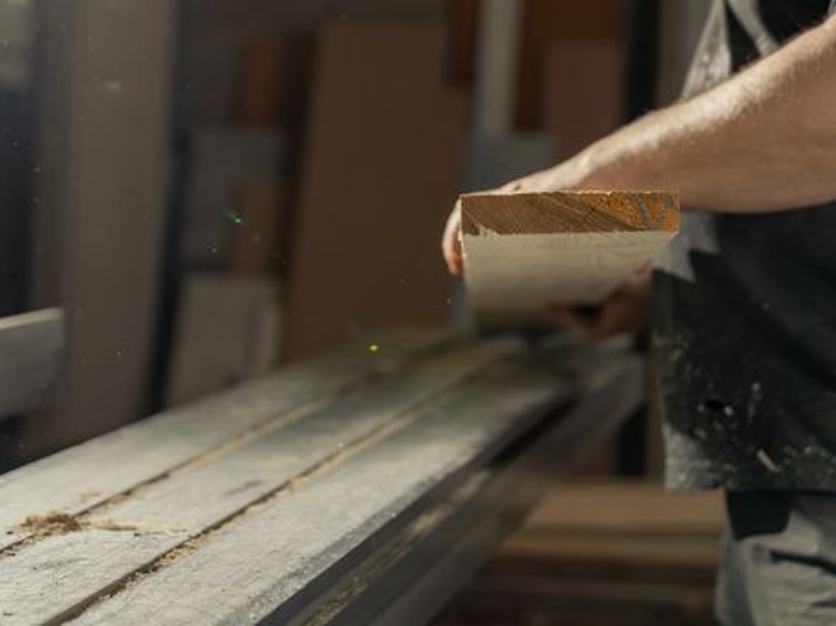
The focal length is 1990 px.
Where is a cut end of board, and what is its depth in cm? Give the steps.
Position in the image: (567, 212)
Opposite edges: (462, 214), (679, 212)
Size in the image = √((679 - 462)² + (214 - 212)²) = 217 px
Actual size ≈ 15.0 cm
Depth = focal length · actual size / size in the image = 1990 · 15.0 / 217 = 137.6 cm
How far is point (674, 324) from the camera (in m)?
1.657
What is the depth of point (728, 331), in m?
1.613
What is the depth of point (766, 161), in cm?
143.2
